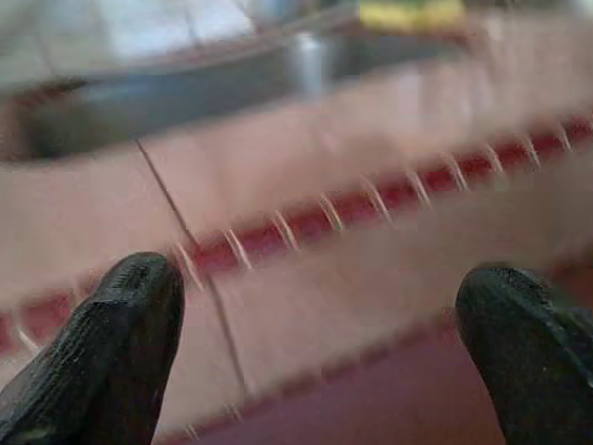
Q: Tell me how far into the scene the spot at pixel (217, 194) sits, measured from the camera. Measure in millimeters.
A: 226 millimeters.
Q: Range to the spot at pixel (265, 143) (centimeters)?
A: 27.6 centimeters.
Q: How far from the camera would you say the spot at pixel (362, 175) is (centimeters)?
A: 22.1 centimeters.
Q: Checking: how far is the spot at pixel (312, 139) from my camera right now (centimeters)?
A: 27.0 centimeters.
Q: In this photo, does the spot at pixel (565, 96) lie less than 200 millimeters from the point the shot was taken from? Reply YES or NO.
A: NO.
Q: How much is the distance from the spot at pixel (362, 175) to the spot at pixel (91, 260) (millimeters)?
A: 120 millimeters.
